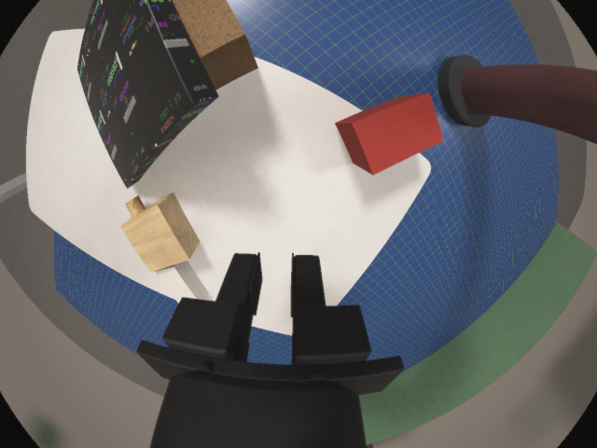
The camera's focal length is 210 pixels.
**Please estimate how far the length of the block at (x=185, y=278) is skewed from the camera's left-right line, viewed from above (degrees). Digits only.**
74

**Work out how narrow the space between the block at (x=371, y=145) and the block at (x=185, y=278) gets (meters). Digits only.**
0.220

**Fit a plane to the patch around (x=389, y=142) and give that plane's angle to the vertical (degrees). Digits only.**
90

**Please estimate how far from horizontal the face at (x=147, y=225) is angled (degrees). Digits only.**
0

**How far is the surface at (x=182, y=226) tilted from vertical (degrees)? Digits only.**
0

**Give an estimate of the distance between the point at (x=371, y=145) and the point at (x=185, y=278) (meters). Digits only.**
0.237

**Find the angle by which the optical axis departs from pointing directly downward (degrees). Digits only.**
27

